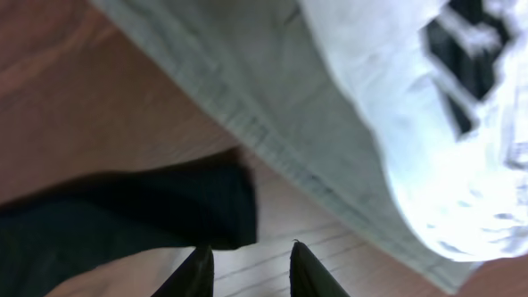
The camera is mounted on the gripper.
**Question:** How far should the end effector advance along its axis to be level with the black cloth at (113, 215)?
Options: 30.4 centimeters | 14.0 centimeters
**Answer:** 14.0 centimeters

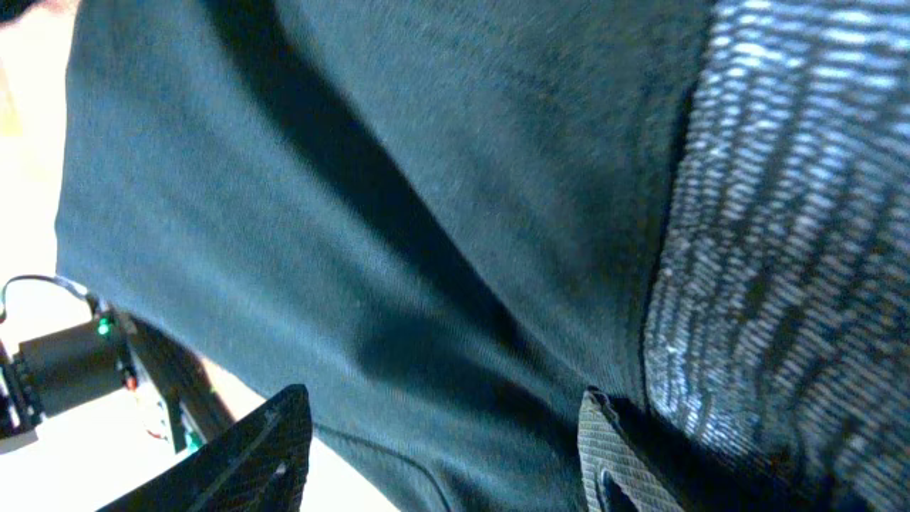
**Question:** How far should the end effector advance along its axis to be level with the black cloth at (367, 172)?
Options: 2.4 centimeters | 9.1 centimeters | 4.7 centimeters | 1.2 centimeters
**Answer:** 4.7 centimeters

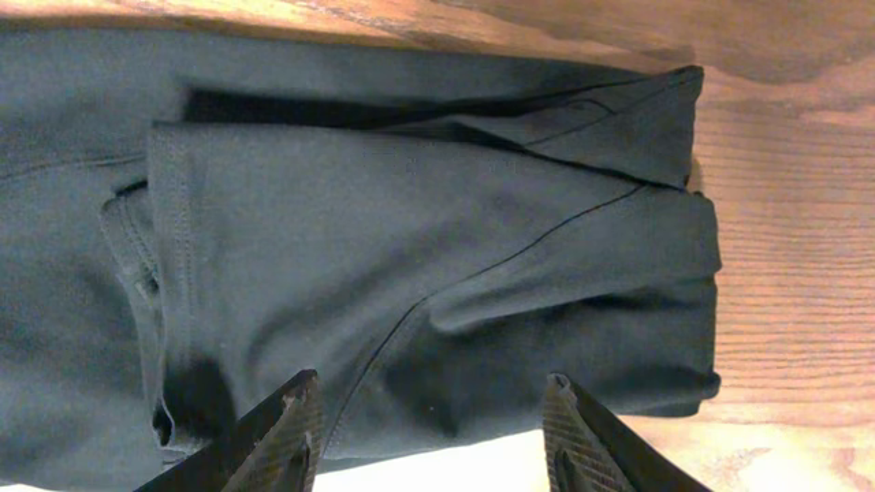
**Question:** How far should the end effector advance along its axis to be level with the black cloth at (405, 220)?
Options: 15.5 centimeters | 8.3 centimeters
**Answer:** 8.3 centimeters

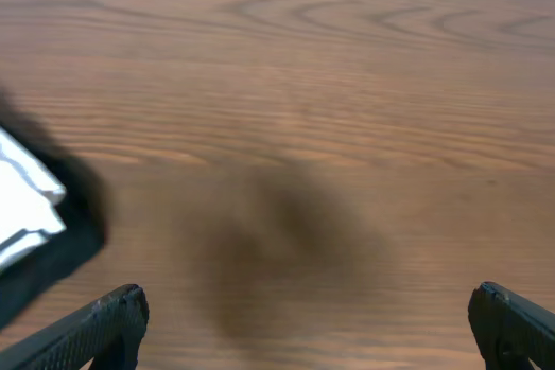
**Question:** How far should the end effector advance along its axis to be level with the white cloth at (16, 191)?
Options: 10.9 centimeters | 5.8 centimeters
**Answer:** 10.9 centimeters

